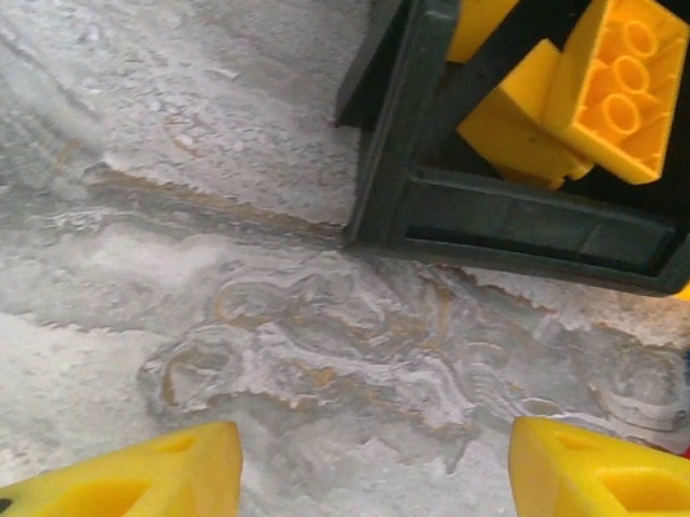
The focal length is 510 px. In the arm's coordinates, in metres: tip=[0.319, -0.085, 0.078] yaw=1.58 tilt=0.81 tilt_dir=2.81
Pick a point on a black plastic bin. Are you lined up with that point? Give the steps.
Black plastic bin: at (432, 203)
Where the gripper would land if lowered vertically: (300, 435)
Error right in the picture ≈ 0.026 m
Error up in the picture ≈ 0.061 m
Picture right, in the arm's axes = (cos(yaw), sin(yaw)) = (cos(1.58), sin(1.58)) = (-0.009, 1.000)
Picture up, in the arm's axes = (-sin(yaw), cos(yaw)) = (-1.000, -0.009)
Move = error right · picture right + error up · picture up = 0.026 · (-0.009, 1.000) + 0.061 · (-1.000, -0.009) = (-0.061, 0.025) m
Goal = tip + move = (0.319, -0.085) + (-0.061, 0.025) = (0.258, -0.060) m
Length of the move = √((-0.061)² + 0.025²) = 0.066 m
Lined up (within 0.02 m)? 0.066 ≥ 0.02, so no
